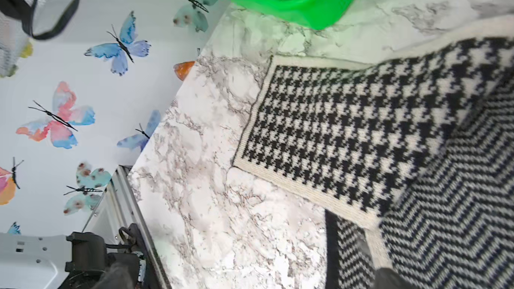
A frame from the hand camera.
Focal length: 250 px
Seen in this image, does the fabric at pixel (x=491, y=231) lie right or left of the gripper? right
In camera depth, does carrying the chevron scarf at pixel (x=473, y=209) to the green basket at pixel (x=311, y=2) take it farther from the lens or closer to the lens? farther
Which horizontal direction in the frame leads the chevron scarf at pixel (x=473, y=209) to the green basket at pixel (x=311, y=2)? left
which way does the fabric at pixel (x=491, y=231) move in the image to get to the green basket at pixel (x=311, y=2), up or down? up
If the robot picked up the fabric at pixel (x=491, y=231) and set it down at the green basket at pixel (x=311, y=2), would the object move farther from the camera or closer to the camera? farther
